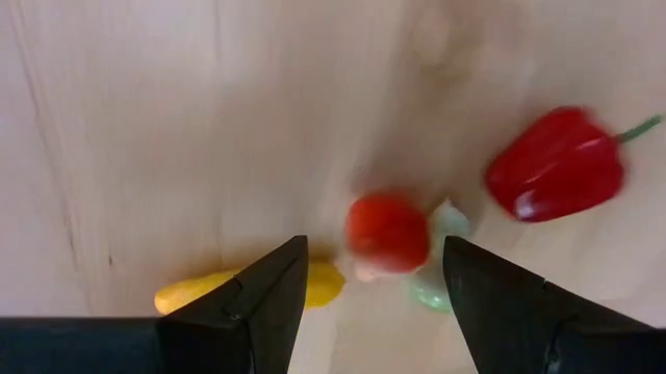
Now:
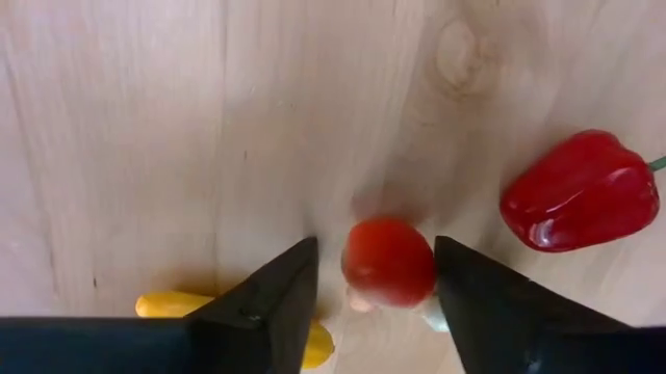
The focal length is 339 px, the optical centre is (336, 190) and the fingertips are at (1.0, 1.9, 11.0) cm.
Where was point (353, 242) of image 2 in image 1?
[352, 218]
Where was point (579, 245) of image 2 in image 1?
[557, 215]
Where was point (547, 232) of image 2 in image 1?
[528, 203]
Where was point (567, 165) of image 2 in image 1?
[543, 140]
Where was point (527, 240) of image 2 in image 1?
[511, 212]
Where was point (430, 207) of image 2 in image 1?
[420, 182]
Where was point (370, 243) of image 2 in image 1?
[367, 218]
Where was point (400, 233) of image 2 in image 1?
[395, 207]
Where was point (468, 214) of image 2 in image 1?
[457, 188]
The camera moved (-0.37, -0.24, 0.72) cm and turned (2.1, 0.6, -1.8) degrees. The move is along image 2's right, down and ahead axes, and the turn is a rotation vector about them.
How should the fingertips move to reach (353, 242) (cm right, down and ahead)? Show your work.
Same point in image 1: (352, 218)
Lens distortion: small
With the camera's turn undone = (352, 218) rotated by (-2.1, -0.6, 1.8) degrees = (347, 231)
Shift in y = 231 - 242 = -11 px
Pixels from centre = 231 - 190 = 41 px
Depth = (focal length × move down - pixels from centre × move ahead) / shift = (339 × (-0.24) - 41 × 0.72) / (-11) = (-81.36 - 29.52) / (-11) = -110.88 / (-11) = 10.1 cm
Right of the camera = (x - centre x) × depth / focal length = (353 - 336) × 10.1 / 339 = 0.5 cm
Down from the camera = (y - centre y) × depth / focal length = (242 - 190) × 10.1 / 339 = 1.5 cm
Offset = (right, down, depth) - fingertips = (0.5, 1.5, 10.1) - (1.0, 1.9, 11.0) = (-0.5, -0.4, -0.9) cm
Is that point where the fingertips would close? yes
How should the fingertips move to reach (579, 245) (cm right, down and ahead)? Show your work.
Same point in image 1: (557, 215)
Lens distortion: small
With the camera's turn undone = (557, 215) rotated by (-2.1, -0.6, 1.8) degrees = (552, 234)
Shift in x = 552 - 579 = -27 px
Pixels from centre = 552 - 336 = 216 px
Depth = (focal length × move right - pixels from centre × move ahead) / shift = (339 × (-0.37) - 216 × 0.72) / (-27) = (-125.43 - 155.52) / (-27) = -280.95 / (-27) = 10.4 cm
Right of the camera = (x - centre x) × depth / focal length = (579 - 336) × 10.4 / 339 = 7.5 cm
Down from the camera = (y - centre y) × depth / focal length = (245 - 190) × 10.4 / 339 = 1.7 cm
Offset = (right, down, depth) - fingertips = (7.5, 1.7, 10.4) - (1.0, 1.9, 11.0) = (6.5, -0.2, -0.6) cm
Is that point where the fingertips would close? no
